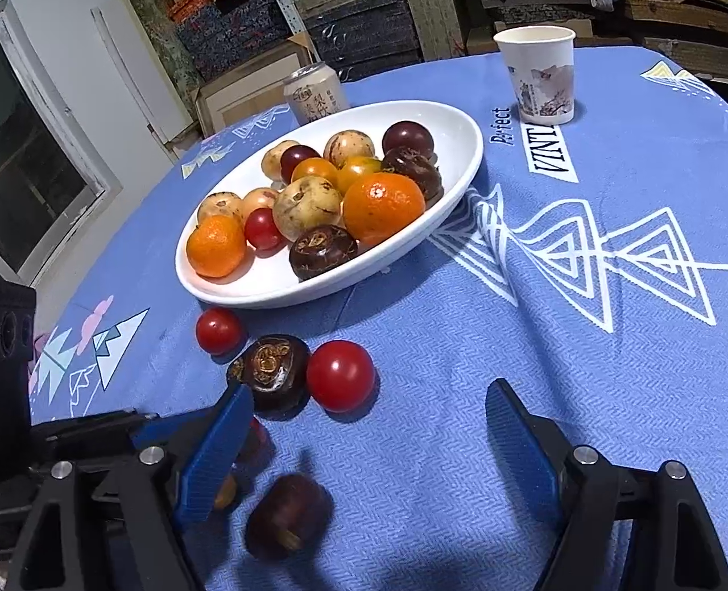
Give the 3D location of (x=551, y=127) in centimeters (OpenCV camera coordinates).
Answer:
(16.6, -14.9, 25.4)

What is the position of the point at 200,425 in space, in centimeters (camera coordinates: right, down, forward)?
(-4.7, 3.7, 8.7)

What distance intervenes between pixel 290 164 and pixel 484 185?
0.515 feet

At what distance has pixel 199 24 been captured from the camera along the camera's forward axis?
112.0cm

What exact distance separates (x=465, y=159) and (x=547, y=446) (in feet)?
0.623

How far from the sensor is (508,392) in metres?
0.103

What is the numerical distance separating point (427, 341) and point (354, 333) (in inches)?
1.67

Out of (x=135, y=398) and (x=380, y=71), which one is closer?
(x=135, y=398)

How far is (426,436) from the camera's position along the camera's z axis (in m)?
0.139

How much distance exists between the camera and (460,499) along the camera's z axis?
116 millimetres

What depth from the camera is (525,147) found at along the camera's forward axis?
23.8 centimetres

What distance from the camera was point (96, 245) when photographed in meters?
1.089

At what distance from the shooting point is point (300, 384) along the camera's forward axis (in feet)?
0.545

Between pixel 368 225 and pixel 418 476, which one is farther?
pixel 368 225

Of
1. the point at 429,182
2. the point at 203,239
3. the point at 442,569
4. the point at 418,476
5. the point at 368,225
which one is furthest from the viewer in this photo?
the point at 203,239

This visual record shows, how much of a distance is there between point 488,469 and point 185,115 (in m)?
1.782

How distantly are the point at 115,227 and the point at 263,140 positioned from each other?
1.097 metres

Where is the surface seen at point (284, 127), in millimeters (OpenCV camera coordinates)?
(-118, -247, 466)

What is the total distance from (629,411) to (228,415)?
0.484ft

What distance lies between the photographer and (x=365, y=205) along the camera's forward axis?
18.3 cm

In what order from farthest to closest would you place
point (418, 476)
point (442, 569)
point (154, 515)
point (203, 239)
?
point (203, 239), point (418, 476), point (442, 569), point (154, 515)

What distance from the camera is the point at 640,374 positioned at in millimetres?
114

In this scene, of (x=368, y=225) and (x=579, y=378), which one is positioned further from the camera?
(x=368, y=225)
